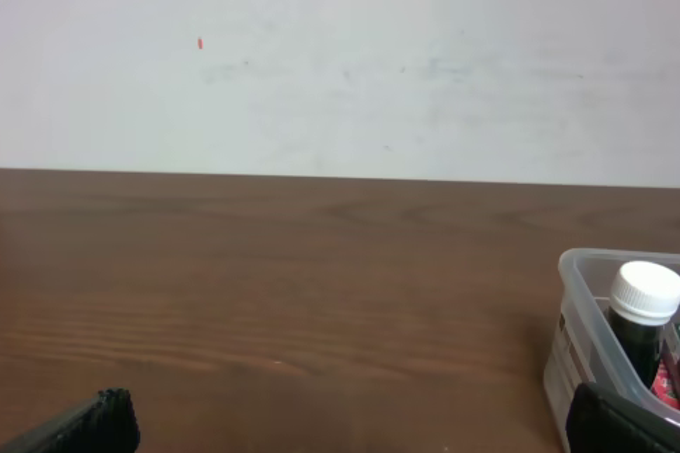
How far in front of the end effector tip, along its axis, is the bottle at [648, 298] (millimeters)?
115 mm
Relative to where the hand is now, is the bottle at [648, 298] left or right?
Right
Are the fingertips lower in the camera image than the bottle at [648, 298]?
Yes
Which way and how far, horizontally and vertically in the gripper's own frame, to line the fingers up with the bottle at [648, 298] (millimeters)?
148 mm to the right and 46 mm down
